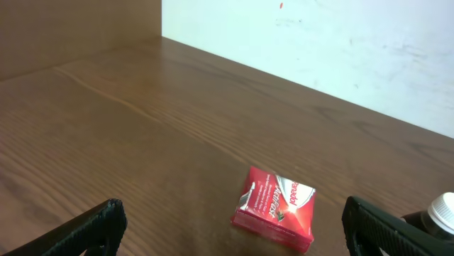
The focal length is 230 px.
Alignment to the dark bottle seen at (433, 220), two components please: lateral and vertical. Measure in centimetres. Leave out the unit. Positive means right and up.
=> [+17, -8]
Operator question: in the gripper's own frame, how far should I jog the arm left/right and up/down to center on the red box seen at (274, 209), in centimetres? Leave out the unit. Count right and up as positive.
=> [+5, -12]
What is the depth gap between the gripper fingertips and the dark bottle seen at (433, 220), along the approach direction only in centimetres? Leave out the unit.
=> 7
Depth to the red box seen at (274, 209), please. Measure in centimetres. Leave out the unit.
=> 25
